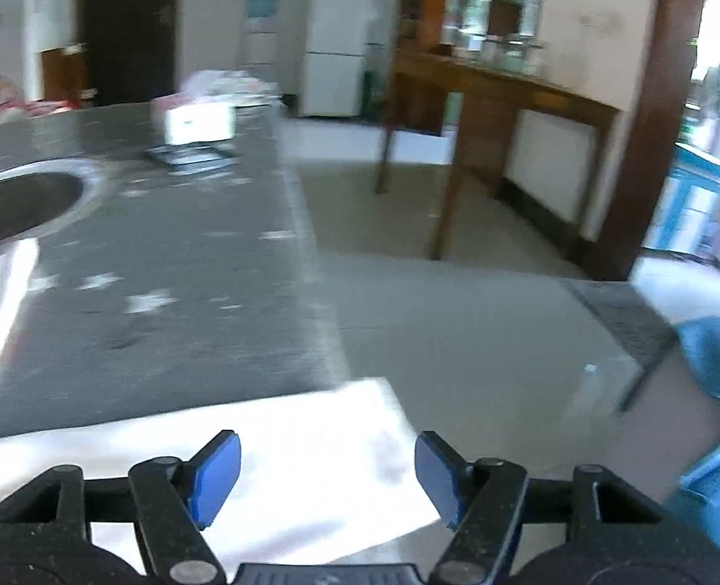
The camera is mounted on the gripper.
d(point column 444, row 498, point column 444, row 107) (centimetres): 406
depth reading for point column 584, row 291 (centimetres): 185
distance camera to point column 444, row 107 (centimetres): 372
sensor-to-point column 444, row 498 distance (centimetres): 9
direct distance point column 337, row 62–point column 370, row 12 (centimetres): 62
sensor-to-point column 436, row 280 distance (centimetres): 173
